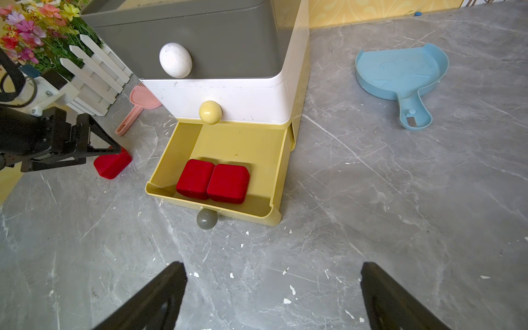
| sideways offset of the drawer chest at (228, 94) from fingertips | 5 cm to the left |
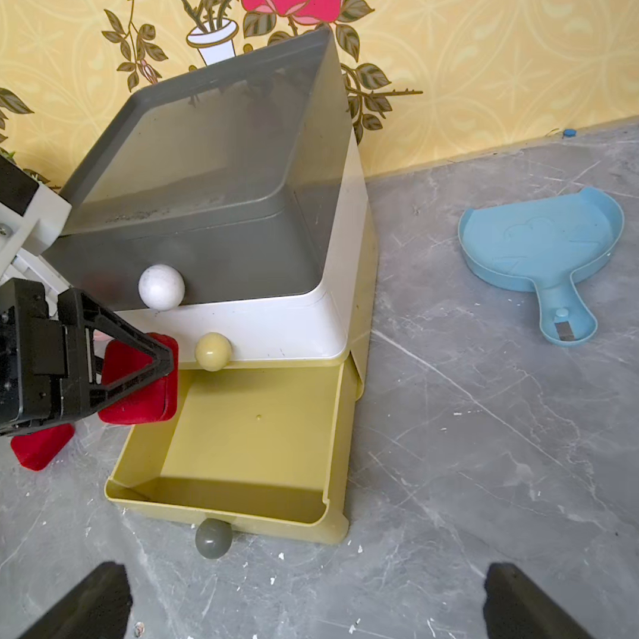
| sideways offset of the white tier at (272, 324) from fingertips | 2 cm to the left |
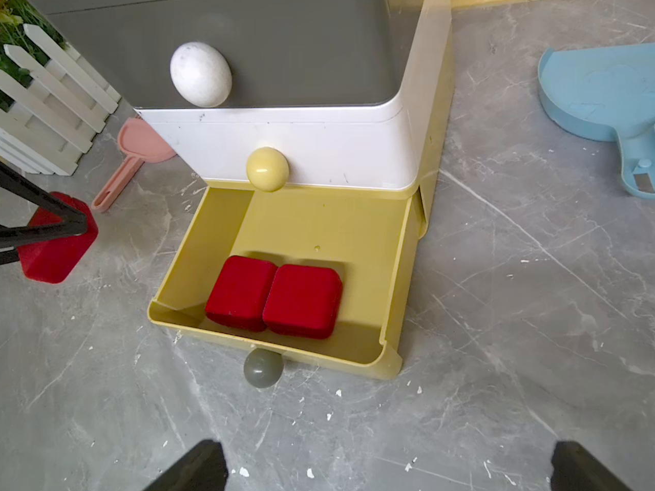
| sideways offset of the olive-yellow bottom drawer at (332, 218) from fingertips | 5 cm to the left |
